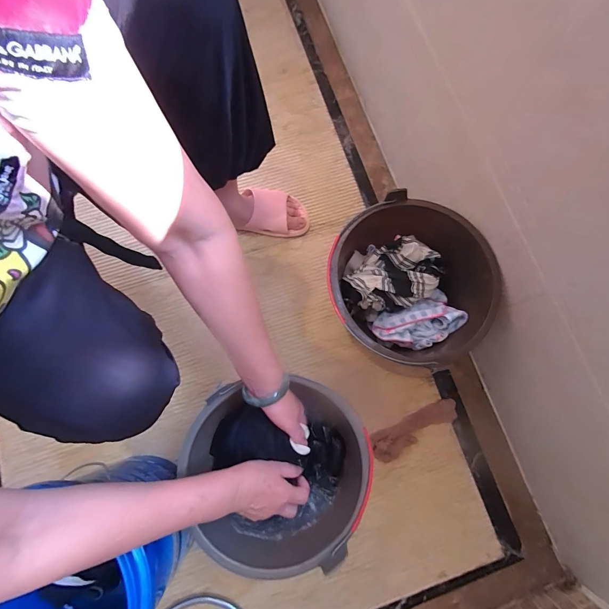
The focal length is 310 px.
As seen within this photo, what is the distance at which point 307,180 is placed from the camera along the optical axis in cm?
70.0

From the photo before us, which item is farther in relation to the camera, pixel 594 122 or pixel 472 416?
pixel 472 416

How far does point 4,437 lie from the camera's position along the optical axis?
22.70 inches

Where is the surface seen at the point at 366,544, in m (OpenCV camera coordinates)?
(0.114, 0.438, 0.539)

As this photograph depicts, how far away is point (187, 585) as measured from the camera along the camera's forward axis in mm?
526

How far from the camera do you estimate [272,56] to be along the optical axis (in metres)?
0.748

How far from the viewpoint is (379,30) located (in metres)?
0.620

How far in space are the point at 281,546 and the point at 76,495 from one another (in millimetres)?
293

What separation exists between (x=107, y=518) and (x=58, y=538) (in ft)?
0.125

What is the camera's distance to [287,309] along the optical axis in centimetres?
64.0

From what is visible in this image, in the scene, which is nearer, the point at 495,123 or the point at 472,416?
the point at 495,123

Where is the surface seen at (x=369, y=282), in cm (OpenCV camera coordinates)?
(10.6, -3.5, 49.4)

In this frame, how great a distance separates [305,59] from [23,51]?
0.785 m

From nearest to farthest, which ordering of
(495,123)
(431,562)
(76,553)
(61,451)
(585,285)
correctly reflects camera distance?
(76,553)
(585,285)
(495,123)
(431,562)
(61,451)

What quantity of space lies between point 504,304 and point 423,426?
270mm

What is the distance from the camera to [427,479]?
557 mm

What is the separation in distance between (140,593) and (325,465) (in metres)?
0.279

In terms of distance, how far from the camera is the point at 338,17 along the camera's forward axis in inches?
29.94

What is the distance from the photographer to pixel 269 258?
662mm

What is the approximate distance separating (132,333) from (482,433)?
622 millimetres

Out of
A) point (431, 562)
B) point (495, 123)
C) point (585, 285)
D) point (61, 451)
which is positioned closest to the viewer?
point (585, 285)

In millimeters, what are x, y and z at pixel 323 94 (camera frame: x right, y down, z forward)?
(47, -493, 745)

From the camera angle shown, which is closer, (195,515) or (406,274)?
(195,515)
